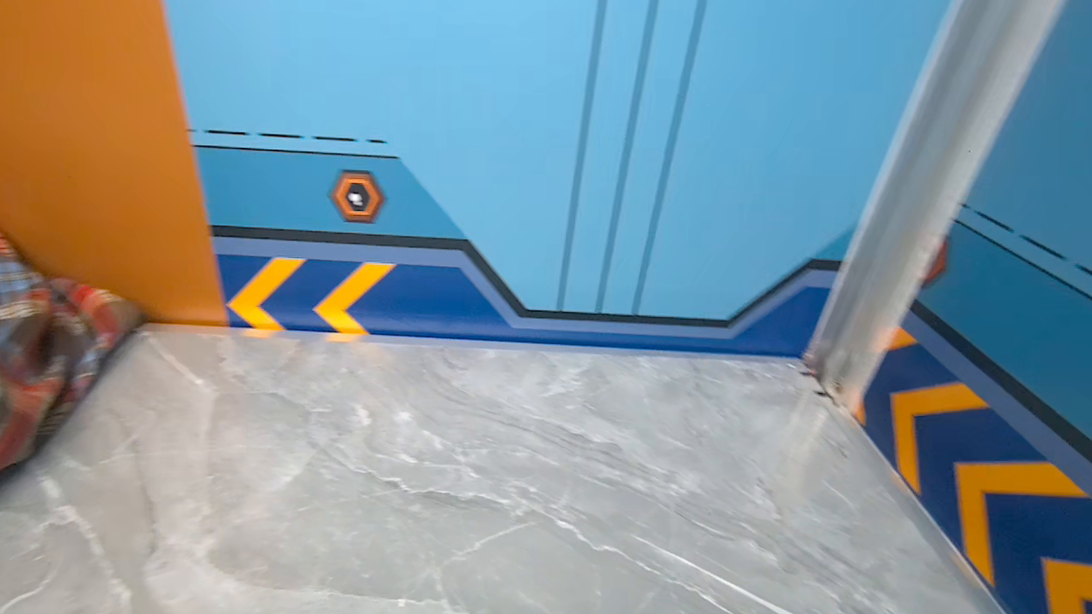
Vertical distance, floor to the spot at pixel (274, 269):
1.6 inches
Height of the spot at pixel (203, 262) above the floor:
1.7 inches
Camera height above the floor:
11.0 inches
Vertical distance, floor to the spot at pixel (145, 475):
0.0 inches
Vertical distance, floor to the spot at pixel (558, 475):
0.0 inches
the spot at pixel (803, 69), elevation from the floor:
8.7 inches
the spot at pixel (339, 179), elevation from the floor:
4.8 inches
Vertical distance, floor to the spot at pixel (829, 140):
6.8 inches
